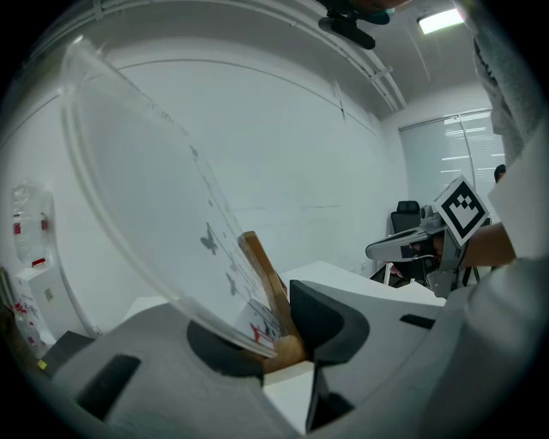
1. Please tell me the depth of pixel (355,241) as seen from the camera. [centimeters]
Approximately 122.4 cm.
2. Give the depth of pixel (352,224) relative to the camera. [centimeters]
Estimated at 118.8 cm.
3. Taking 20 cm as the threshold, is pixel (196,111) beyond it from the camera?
yep
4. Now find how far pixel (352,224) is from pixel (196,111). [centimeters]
The distance is about 155.2 cm.
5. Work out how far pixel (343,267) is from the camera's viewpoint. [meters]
I'd say 1.148 m.
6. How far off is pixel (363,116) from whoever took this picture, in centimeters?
Its depth is about 139.0 cm.
